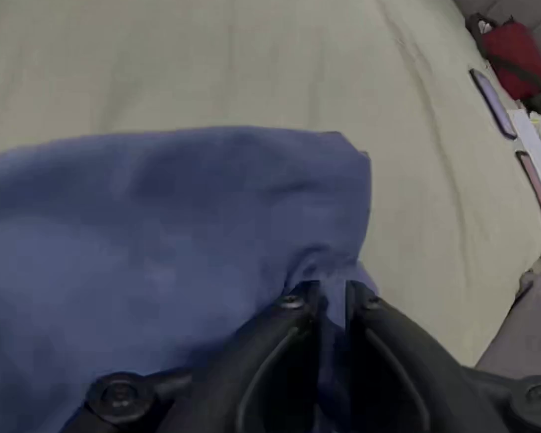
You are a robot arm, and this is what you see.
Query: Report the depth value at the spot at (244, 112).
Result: It's about 16.8 cm away.
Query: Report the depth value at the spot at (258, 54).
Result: It's about 19.3 cm away.
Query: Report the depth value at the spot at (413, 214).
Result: It's about 20.2 cm away.
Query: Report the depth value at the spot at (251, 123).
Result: It's about 16.7 cm away.
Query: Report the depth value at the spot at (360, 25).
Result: It's about 27.8 cm away.
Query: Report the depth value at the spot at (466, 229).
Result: It's about 22.3 cm away.
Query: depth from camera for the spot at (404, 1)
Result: Roughly 40.2 cm from the viewpoint.
